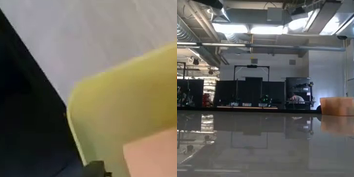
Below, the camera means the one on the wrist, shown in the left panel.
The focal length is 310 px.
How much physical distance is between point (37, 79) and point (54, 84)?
18 mm

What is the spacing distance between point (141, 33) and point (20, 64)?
0.126m

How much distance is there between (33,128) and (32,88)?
8.6 centimetres

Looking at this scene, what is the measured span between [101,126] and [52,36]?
4.40 inches

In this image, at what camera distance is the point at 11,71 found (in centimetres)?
31.1

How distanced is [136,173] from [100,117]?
38 millimetres

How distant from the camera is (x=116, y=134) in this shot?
0.602ft

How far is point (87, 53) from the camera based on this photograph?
246 millimetres

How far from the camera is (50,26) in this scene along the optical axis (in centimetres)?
26.5

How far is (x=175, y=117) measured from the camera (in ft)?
0.653

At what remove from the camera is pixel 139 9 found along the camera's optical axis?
212mm

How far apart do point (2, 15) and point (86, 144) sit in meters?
0.170

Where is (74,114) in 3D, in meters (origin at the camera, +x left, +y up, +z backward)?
(0.007, -0.015, -0.176)

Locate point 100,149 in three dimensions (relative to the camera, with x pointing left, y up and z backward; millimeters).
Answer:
(-7, -35, -178)

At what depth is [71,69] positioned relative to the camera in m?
0.258

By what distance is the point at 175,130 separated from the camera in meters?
0.173

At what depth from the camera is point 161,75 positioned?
0.197m

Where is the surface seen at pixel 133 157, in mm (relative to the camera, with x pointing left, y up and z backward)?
(-25, -38, -171)
